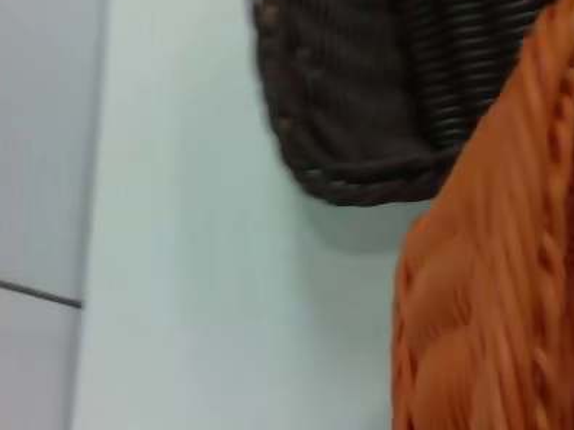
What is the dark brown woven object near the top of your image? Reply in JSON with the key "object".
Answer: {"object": "basket"}
please estimate depth for the spot seen at x=413, y=19
Use centimetres. Round it.
Answer: 41 cm.
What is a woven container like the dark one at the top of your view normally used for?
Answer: It is normally used for holding or storing small items.
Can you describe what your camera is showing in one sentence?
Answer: A blurry close-up shows a dark brown woven basket on a pale surface, with a ribbed orange object filling the right side.
